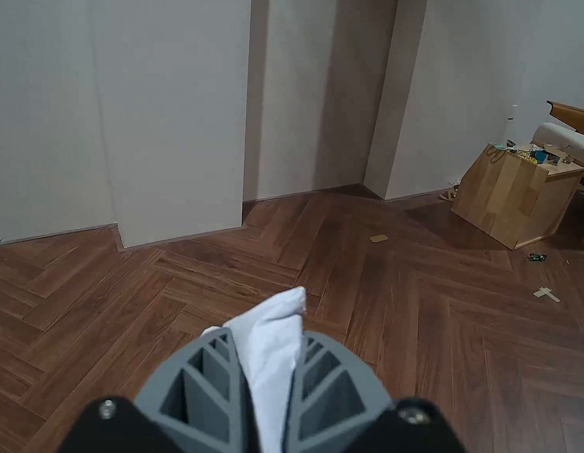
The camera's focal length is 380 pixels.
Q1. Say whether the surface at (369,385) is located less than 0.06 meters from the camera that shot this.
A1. Nope.

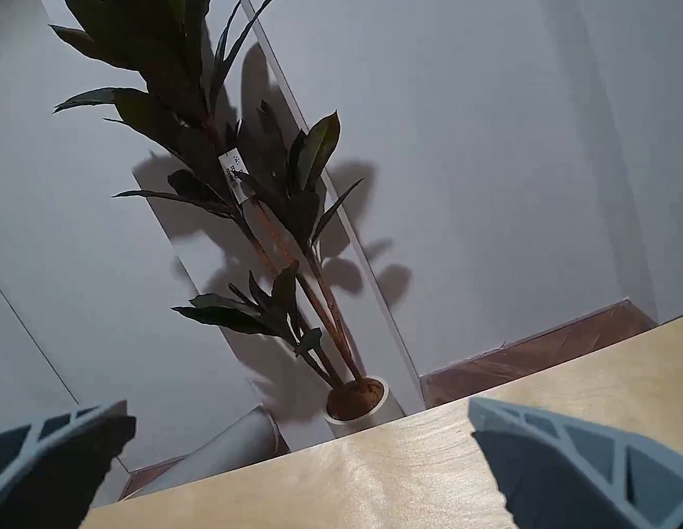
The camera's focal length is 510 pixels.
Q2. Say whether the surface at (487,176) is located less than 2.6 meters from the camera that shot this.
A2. Yep.

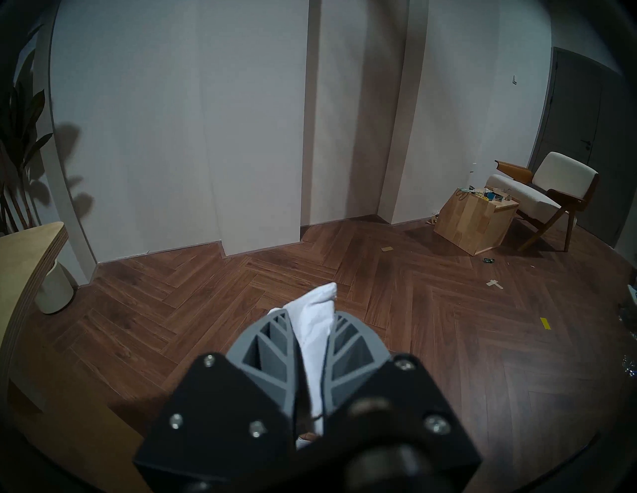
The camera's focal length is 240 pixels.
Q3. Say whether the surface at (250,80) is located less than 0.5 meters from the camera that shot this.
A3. Nope.

